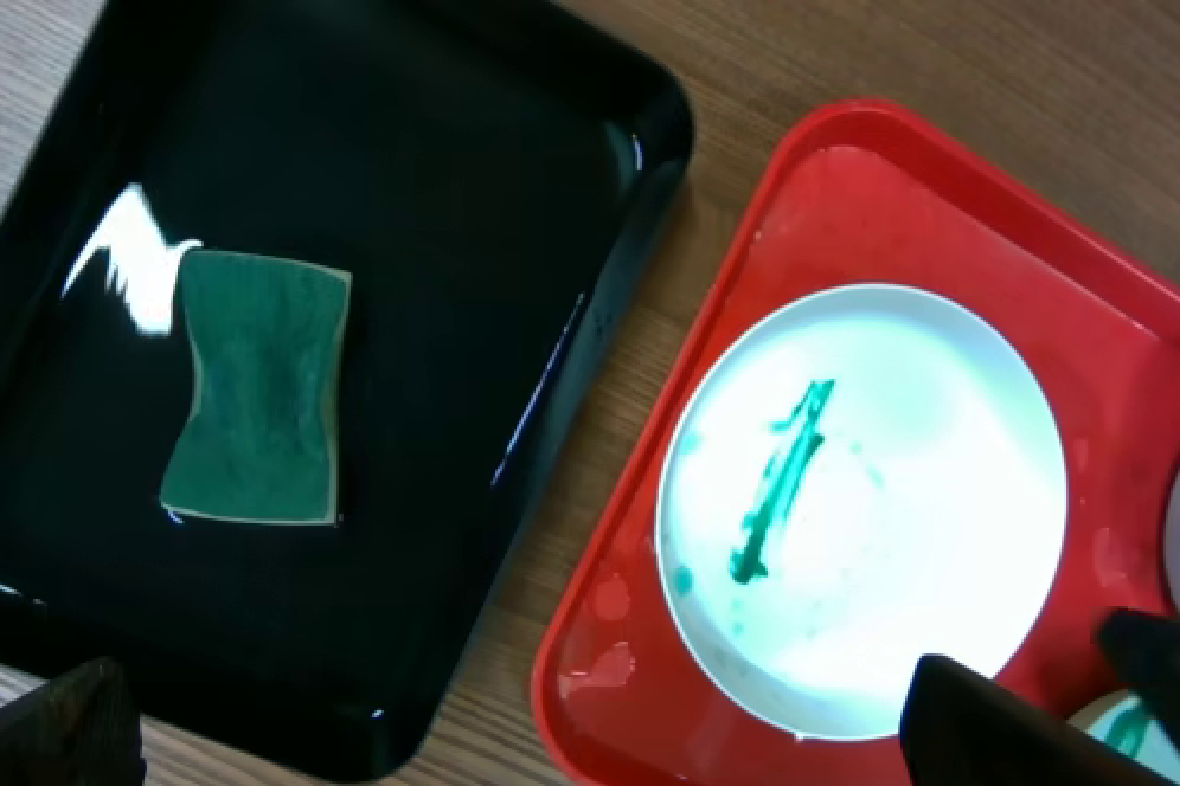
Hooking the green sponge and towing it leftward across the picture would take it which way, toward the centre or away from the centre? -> away from the centre
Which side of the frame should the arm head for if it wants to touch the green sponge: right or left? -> left
